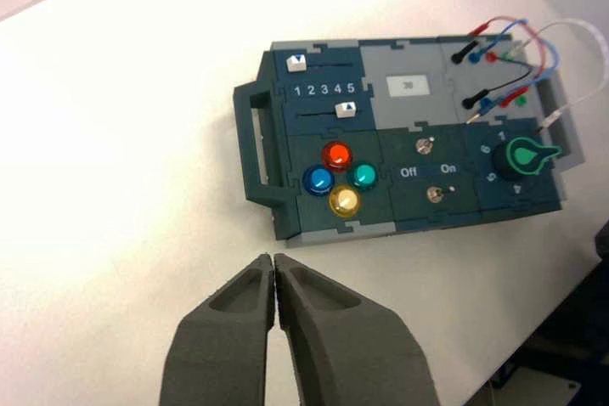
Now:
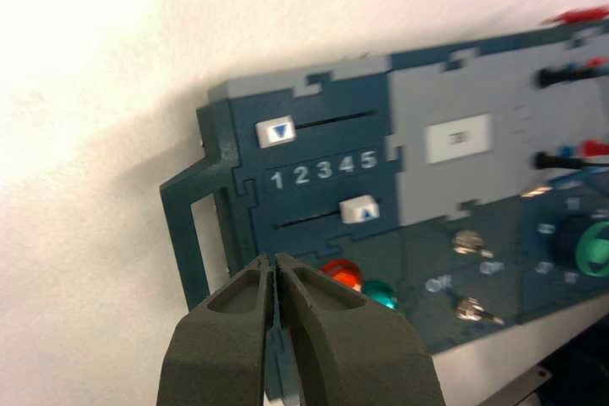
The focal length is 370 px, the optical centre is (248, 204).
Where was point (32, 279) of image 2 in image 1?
[68, 287]
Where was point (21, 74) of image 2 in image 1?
[64, 159]
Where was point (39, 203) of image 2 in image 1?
[73, 234]
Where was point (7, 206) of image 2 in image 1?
[53, 238]
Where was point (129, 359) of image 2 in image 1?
[137, 350]
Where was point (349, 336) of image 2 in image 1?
on the gripper
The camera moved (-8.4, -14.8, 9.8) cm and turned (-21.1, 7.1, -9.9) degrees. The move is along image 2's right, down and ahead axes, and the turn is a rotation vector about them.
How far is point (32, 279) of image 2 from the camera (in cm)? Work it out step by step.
Match in image 1: (68, 287)
Lens distortion: small
Corrected for the turn = (68, 287) rotated by (21.1, -7.1, 9.9) degrees = (6, 112)
Disparity in y = 112 - 279 = -167 px
Pixels from centre = 112 - 204 = -92 px
Depth = (focal length · move down - pixels from centre · move ahead) / disparity = (370 · (-14.8) - (-92) · 9.8) / (-167) = (-5476 - (-901.6)) / (-167) = -4574.4 / (-167) = 27.4 cm
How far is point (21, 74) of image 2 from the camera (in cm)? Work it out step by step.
Match in image 1: (64, 159)
Lens distortion: small
Corrected for the turn = (64, 159) rotated by (21.1, -7.1, 9.9) degrees = (-5, -49)
Disparity in y = -49 - 74 = -123 px
Pixels from centre = -49 - 204 = -253 px
Depth = (focal length · move down - pixels from centre · move ahead) / disparity = (370 · (-14.8) - (-253) · 9.8) / (-123) = (-5476 - (-2479.4)) / (-123) = -2996.6 / (-123) = 24.4 cm
